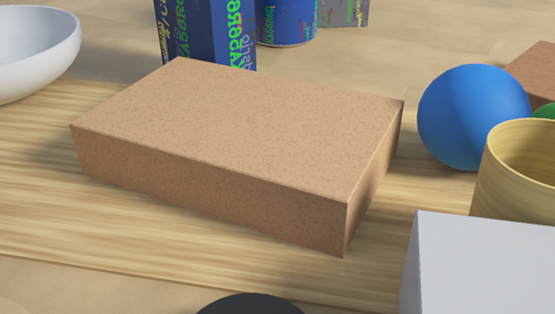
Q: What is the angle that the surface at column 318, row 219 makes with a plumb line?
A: 0 deg
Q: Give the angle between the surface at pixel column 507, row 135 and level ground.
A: 89 deg
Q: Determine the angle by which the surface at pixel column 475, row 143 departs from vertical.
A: 0 deg
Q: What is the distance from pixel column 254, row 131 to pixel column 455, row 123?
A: 11.6 centimetres
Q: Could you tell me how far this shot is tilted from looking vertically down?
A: 56 deg
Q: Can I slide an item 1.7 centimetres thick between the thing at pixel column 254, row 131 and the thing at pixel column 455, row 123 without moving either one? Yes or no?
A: no
